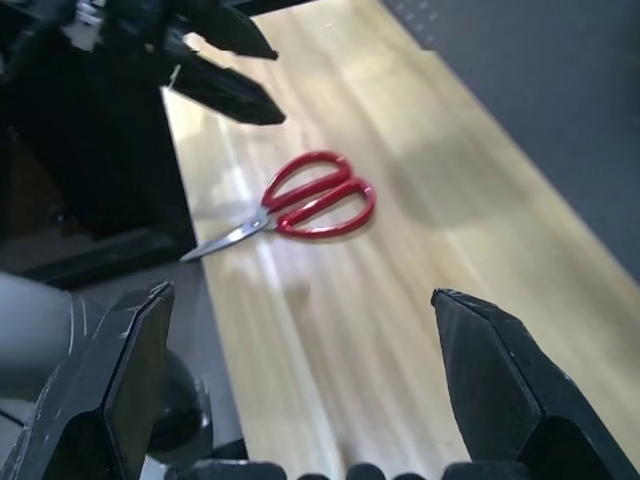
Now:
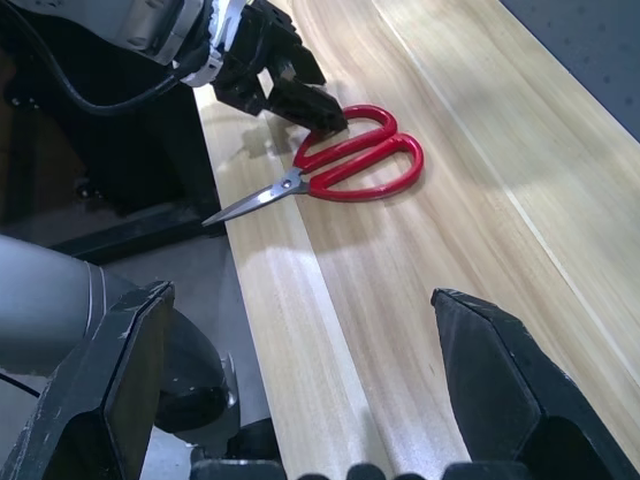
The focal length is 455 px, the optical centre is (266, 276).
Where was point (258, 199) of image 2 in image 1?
[231, 237]
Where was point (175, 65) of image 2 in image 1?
moved
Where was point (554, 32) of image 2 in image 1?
[486, 92]
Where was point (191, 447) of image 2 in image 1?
[165, 468]
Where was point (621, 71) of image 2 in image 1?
[538, 130]
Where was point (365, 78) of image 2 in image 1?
[326, 127]
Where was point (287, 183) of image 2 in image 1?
[256, 222]
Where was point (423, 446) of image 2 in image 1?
[374, 455]
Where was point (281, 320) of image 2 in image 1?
[251, 346]
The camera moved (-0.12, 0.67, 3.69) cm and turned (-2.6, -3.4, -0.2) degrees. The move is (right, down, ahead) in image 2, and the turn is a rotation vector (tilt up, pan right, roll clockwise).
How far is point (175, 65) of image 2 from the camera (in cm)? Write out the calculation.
In image 1: it moved, so can't triangulate
Depth by eye ≈ 30.5 cm
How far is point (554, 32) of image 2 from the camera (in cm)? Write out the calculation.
In image 1: (486, 92)
Lens distortion: small
Without the rotation = (486, 92) rotated by (2.6, 3.4, 0.2) degrees = (526, 62)
Disparity in y = 62 - 32 = 30 px
Pixels from centre = 62 - 276 = -214 px
Depth = (focal length · move down - pixels from centre · move ahead) / disparity = (455 · 0.67 - (-214) · 3.69) / 30 = (304.85 - (-789.66)) / 30 = 1094.51 / 30 = 36.5 cm
